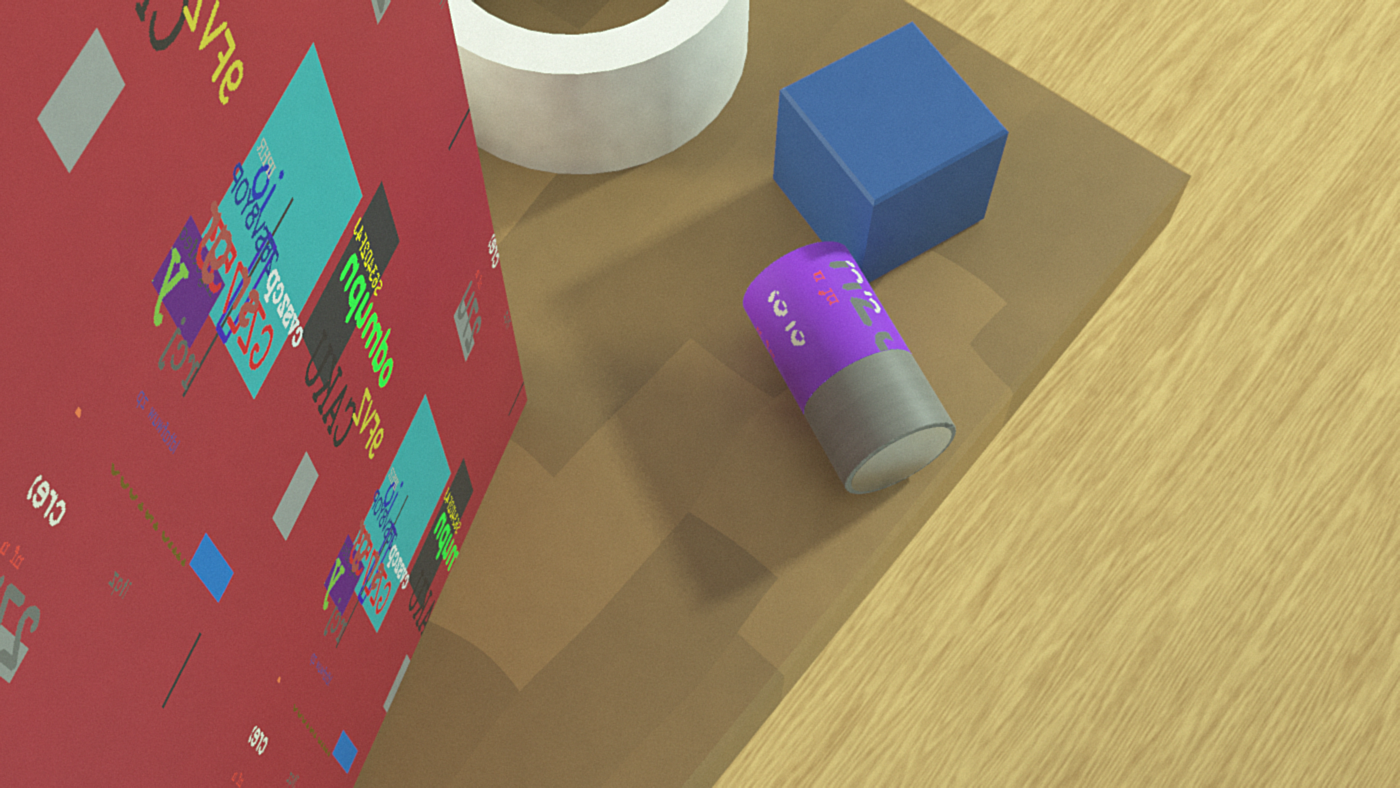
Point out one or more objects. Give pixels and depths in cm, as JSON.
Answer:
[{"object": "cube", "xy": [887, 151], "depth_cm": 44.4}]

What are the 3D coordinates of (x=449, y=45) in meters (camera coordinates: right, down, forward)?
(-0.048, -0.067, 0.318)

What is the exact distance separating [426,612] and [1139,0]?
1.28 m

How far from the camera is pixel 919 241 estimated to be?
47.3 cm

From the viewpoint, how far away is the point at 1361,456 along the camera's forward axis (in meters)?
1.33

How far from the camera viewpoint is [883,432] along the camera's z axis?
0.42 meters

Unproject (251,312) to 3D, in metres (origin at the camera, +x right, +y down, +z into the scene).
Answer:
(-0.073, -0.013, 0.269)

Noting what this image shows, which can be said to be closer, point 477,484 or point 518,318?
point 477,484

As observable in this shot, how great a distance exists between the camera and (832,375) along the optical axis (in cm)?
43.0

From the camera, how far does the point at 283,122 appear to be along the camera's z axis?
25.9 cm

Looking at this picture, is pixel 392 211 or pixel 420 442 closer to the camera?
pixel 392 211

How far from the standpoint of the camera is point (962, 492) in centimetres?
131.6

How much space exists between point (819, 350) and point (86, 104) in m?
0.25

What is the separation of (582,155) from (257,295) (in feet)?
0.74

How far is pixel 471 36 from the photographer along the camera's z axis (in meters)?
0.46

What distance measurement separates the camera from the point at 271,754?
1.131 feet

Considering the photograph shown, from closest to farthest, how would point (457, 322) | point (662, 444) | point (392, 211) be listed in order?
1. point (392, 211)
2. point (457, 322)
3. point (662, 444)

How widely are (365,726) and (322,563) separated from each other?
8.1cm
